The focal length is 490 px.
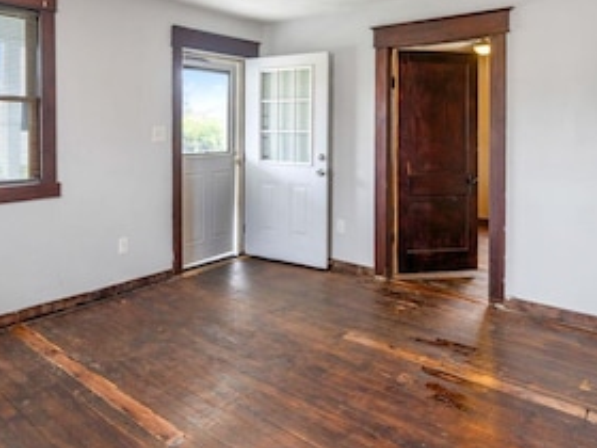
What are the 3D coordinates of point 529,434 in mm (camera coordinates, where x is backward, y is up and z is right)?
(-2492, -880, 981)

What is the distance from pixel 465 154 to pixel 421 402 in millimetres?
2762

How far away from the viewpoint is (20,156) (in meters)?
3.26

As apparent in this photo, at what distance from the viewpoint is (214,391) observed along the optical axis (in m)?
2.66

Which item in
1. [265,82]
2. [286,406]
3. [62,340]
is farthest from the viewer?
[265,82]

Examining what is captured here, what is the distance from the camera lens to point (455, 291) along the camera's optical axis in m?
4.43

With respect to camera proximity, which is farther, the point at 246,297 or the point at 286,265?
the point at 286,265

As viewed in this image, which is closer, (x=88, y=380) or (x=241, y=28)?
(x=88, y=380)

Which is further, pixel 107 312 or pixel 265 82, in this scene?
pixel 265 82

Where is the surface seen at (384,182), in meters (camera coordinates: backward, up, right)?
(-4.52, 0.42, 0.73)

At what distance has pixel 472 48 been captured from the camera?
483cm

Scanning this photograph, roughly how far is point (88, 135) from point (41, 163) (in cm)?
42

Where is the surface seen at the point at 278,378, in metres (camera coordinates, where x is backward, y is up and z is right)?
(-2.82, -0.80, -0.14)

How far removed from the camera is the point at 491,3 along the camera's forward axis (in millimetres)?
3771

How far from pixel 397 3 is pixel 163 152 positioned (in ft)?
7.92

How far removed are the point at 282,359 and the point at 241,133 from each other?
107 inches

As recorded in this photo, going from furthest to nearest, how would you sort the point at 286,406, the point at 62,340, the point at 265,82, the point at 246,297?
the point at 265,82, the point at 246,297, the point at 62,340, the point at 286,406

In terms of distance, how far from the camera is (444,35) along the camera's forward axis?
3975mm

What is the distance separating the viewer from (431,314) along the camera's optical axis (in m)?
3.88

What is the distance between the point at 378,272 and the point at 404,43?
2031mm

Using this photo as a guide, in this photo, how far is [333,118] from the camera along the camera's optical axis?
15.4 ft

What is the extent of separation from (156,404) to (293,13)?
3.60m

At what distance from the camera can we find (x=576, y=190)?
374cm
